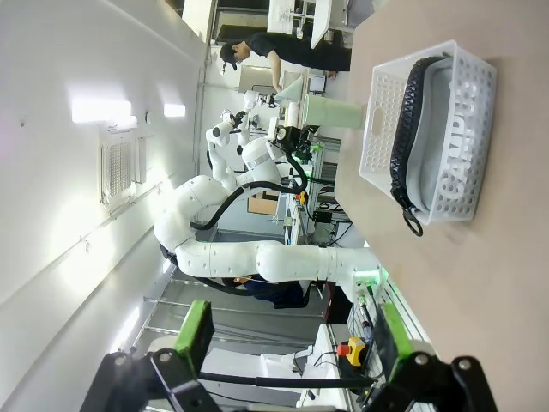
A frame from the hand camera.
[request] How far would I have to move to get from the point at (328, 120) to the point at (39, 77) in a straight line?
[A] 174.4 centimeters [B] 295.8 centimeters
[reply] [B]
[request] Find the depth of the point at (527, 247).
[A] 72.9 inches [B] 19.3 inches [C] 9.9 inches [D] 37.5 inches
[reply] [C]
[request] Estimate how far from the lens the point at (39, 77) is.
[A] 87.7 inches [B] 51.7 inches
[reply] [A]
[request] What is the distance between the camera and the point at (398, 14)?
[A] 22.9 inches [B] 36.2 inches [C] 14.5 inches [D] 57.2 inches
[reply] [A]
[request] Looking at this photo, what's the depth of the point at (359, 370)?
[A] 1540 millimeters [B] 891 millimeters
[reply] [B]
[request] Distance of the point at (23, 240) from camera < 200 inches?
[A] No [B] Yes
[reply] [B]
